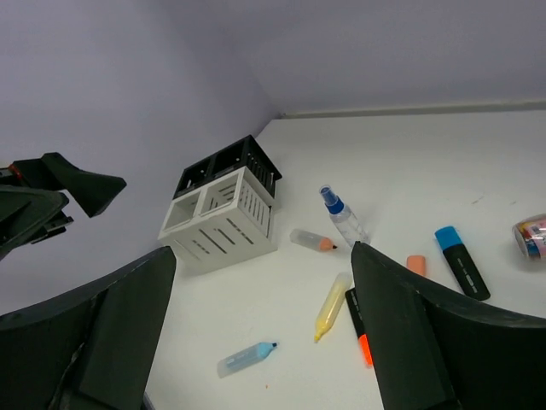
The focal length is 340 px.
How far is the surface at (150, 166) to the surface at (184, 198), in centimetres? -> 22.7 cm
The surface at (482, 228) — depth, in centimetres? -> 43.1 cm
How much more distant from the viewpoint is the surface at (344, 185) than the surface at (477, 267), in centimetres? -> 23.2 cm
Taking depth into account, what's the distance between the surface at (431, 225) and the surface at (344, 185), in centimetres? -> 19.4 cm
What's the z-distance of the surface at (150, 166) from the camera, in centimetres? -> 83.9 cm
